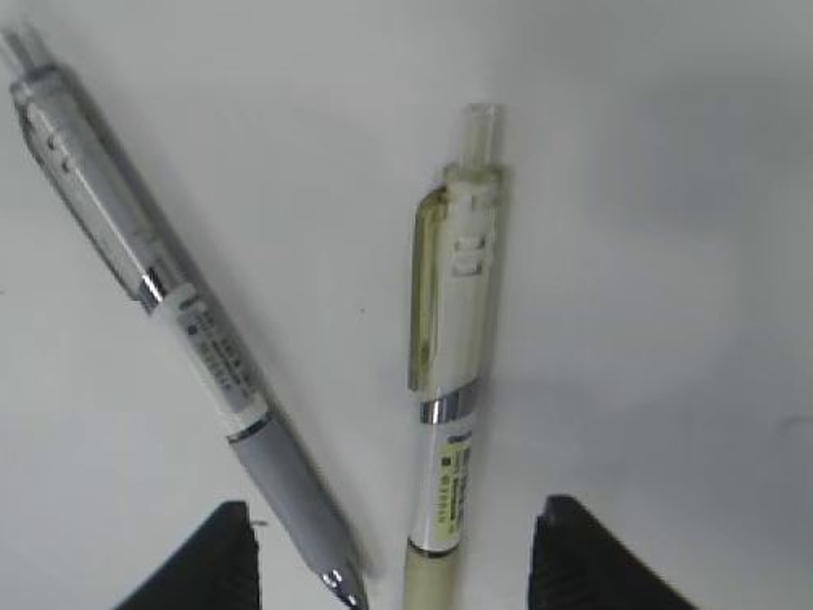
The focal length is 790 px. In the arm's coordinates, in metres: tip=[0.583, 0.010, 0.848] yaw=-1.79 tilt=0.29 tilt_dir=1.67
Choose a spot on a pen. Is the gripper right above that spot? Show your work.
Pen: pixel (453, 245)
Where the gripper would land: (446, 377)
Offset right in the image ≈ -0.001 m
Offset up in the image ≈ 0.026 m
Image right, in the arm's axes = (cos(yaw), sin(yaw)) = (cos(-1.79), sin(-1.79)) = (-0.217, -0.976)
Image up, in the arm's axes = (-sin(yaw), cos(yaw)) = (0.976, -0.217)
Move = offset right × image right + offset up × image up = -0.001 × (-0.217, -0.976) + 0.026 × (0.976, -0.217) = (0.026, -0.005) m
Goal = tip + move = (0.583, 0.010) + (0.026, -0.005) = (0.609, 0.005) m
Distance to move = √(0.026² + (-0.005)²) = 0.026 m
Lined up (within 0.02 m)? 0.026 ≥ 0.02, so no
